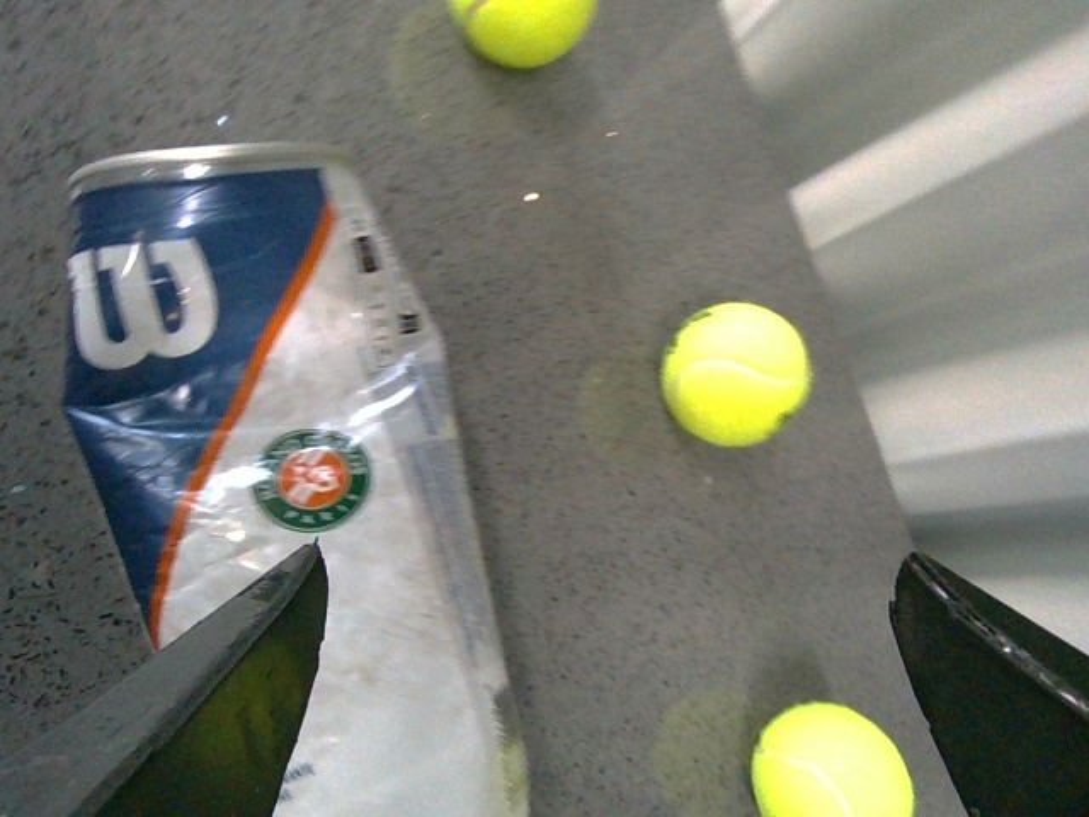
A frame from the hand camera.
<question>how far apart the ball at column 735, row 365 and the can at column 259, row 409</question>
<answer>206 mm</answer>
<question>What gripper opening do I need for the ball at column 735, row 365?</question>
<answer>65 mm</answer>
<question>What's the distance from my viewpoint to the ball at column 735, row 365?</question>
<answer>304 mm</answer>
